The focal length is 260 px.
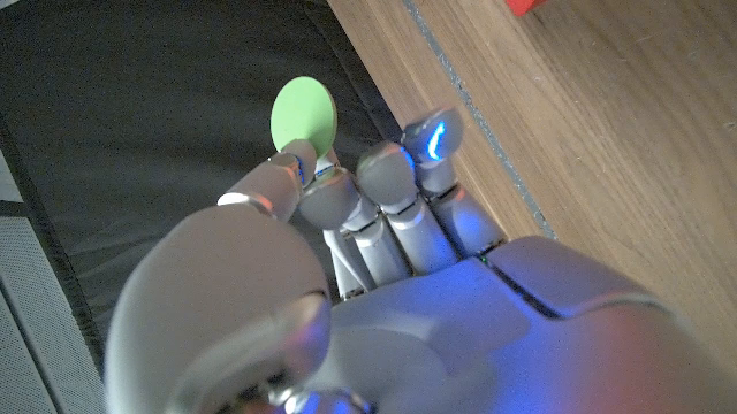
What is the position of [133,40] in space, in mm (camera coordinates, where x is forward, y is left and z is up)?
(644, 578, 401)

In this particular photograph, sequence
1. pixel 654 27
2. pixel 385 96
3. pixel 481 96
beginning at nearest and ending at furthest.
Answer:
pixel 654 27, pixel 481 96, pixel 385 96

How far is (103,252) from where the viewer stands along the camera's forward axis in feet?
1.968

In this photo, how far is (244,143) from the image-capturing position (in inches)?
24.72

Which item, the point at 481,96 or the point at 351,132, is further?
the point at 351,132

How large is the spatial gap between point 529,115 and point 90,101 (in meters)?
0.929

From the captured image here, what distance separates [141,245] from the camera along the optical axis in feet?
1.980

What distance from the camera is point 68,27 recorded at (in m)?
0.643

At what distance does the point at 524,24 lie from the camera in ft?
0.739

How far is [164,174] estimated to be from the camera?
24.31 inches

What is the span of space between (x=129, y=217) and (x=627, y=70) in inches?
33.81

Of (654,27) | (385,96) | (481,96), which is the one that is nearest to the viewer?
(654,27)

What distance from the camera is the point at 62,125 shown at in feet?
2.039

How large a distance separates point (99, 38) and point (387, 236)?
3.138ft

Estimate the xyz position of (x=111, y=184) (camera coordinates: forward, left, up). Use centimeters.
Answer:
(61.3, 60.2, 6.5)

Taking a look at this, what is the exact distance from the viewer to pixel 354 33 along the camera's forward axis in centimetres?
59.1

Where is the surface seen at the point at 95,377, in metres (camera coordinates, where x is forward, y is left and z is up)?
(0.568, 0.594, -0.334)

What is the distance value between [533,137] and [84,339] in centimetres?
93.3

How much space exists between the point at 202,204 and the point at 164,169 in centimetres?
12.2

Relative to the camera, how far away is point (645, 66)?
0.169m

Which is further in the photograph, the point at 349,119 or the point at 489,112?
the point at 349,119

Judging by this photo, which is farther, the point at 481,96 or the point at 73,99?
the point at 73,99

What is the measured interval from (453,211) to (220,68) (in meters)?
0.752
